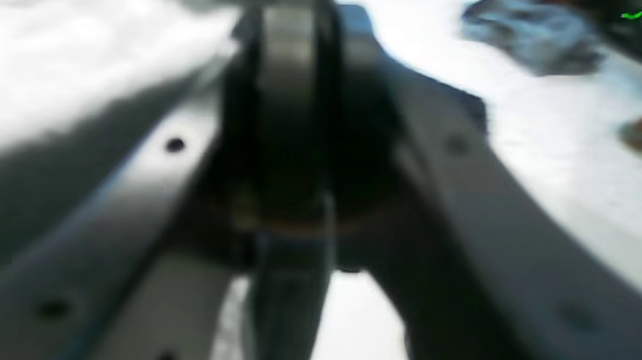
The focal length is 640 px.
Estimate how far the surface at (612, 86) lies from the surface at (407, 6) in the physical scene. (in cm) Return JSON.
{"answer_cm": 40.2}
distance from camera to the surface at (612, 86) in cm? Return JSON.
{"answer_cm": 116.8}
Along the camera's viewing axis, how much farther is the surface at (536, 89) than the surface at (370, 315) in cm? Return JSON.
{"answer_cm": 48.4}
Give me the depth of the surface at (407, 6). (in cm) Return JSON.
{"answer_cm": 118.3}
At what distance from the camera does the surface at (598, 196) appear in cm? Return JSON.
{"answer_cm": 84.1}
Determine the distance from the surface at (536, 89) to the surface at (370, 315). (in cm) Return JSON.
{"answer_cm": 63.4}
